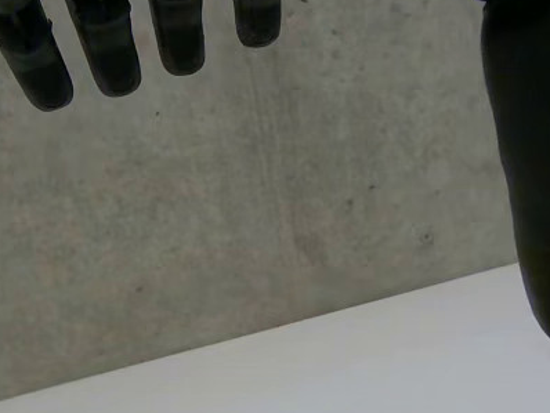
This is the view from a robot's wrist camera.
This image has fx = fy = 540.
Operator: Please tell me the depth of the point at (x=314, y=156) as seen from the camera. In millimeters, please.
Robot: 749 mm from the camera.
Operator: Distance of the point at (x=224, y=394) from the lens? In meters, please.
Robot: About 0.600 m from the camera.
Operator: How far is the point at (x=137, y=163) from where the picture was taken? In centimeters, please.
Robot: I'd say 69.2 cm.
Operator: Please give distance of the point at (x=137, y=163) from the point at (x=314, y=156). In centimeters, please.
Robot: Somewhere around 23.5 cm.
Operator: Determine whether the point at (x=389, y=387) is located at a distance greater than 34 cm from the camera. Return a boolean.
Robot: true
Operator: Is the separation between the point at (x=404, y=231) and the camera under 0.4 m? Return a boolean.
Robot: false
